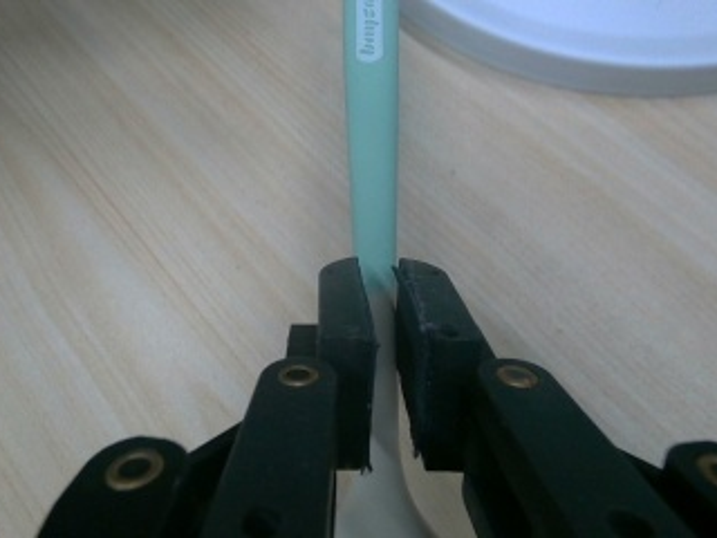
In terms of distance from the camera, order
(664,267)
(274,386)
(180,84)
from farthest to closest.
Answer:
1. (180,84)
2. (664,267)
3. (274,386)

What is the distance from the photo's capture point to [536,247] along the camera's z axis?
14.0 cm

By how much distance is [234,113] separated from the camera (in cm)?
16.1

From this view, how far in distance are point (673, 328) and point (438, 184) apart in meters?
0.074

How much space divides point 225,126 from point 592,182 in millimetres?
116

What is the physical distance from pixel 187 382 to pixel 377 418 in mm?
62

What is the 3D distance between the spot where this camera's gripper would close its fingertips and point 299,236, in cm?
4.2

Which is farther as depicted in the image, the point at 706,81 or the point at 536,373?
the point at 706,81

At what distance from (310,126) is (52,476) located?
4.99 inches

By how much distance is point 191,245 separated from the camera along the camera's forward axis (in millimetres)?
147

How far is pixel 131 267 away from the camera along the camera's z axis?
0.478 ft

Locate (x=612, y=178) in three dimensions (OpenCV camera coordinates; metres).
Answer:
(0.074, -0.027, 0.145)

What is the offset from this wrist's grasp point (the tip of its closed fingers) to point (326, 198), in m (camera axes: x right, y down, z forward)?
(-0.013, -0.028, 0.036)

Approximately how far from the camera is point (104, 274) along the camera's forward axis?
0.146 m

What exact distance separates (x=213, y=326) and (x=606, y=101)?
0.449 feet

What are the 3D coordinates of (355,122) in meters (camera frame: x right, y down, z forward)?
(-0.001, -0.029, 0.098)

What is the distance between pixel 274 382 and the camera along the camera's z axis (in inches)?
2.66

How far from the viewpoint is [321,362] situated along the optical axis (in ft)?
0.235

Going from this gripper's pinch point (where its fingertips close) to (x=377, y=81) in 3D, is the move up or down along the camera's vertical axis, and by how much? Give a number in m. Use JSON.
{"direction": "up", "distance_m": 0.045}

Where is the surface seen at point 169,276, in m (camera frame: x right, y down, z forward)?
(-0.057, 0.002, 0.144)

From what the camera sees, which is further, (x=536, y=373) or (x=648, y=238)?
(x=648, y=238)

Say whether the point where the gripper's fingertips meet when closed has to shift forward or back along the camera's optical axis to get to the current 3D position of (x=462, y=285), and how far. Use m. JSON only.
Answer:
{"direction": "forward", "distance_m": 0.026}

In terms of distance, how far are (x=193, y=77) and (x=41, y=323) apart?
95 millimetres

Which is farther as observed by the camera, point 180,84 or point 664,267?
point 180,84

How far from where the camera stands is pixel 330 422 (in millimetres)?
60

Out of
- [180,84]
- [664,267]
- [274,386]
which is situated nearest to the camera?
[274,386]

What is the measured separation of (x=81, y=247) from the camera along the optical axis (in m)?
0.149
